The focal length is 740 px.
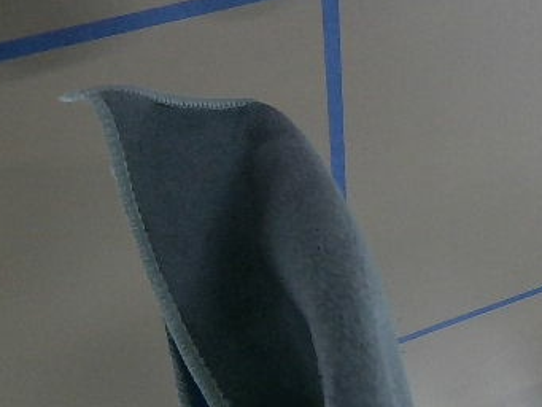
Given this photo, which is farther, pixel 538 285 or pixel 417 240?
pixel 538 285

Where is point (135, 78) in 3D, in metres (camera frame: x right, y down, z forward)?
(-0.072, -0.067, 0.402)

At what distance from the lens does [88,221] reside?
0.462 meters

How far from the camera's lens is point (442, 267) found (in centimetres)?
62.7

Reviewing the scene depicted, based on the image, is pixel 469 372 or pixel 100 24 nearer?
pixel 100 24

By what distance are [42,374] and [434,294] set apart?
0.328 meters

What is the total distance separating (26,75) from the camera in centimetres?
38.0

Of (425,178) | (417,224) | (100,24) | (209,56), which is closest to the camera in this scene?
(100,24)

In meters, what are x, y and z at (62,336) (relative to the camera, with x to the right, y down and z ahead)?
(-0.143, 0.091, 0.529)

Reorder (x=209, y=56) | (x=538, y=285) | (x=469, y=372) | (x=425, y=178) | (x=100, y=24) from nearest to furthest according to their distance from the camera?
(x=100, y=24)
(x=209, y=56)
(x=425, y=178)
(x=538, y=285)
(x=469, y=372)

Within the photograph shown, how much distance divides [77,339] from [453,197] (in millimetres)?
296

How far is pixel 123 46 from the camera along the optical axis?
0.385 metres

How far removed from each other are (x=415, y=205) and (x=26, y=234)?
10.83 inches

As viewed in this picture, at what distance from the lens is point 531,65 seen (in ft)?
1.610

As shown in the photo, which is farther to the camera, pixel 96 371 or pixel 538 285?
pixel 538 285

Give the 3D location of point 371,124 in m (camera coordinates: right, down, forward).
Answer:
(0.066, -0.052, 0.481)

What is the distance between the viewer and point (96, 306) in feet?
1.701

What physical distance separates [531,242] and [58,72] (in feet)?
1.448

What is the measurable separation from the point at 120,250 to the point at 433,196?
0.763 ft

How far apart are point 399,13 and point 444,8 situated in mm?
30

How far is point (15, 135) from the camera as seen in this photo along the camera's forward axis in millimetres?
403

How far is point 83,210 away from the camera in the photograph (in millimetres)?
455

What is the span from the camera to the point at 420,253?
0.602 meters
